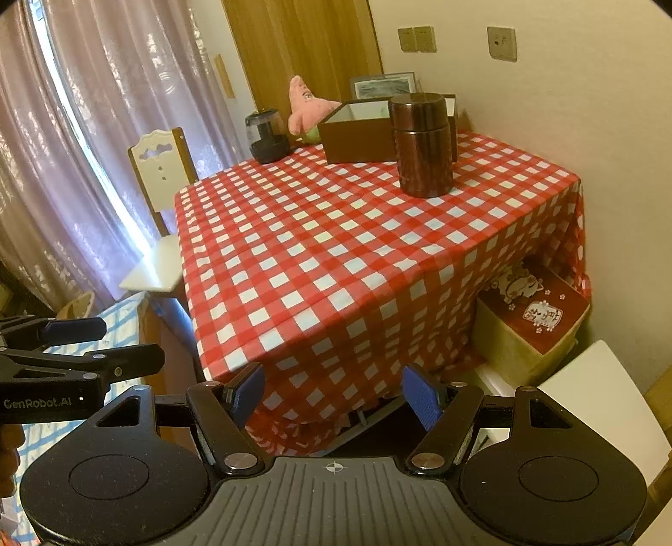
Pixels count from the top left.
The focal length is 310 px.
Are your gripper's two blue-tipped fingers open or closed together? They are open, with a wide gap between the blue tips.
How far is the spot at (440, 42) from where the picture was taken? Approx. 727 millimetres.
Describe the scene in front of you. You are facing a table covered with a checked cloth, set against a pale wall in a room with a curtained window on the left. A shiny brown cylindrical container, an open box, a dark jar-like object and a pink plush toy are at its far side. A light-coloured chair stands to the left, and a box with cartoon animals on its lid sits beneath the table's right side.
In three-dimensional space, how far apart are the spot at (238, 446) and the box at pixel (355, 135)? Approx. 769 millimetres.
i need the depth for the spot at (570, 373) Approx. 554 millimetres.
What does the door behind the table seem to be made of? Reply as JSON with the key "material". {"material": "wood"}
the spot at (398, 345) or the box at pixel (355, 135) nearer to camera The spot at (398, 345).
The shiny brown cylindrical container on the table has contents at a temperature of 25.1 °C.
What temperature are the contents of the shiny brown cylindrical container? 25.1 °C
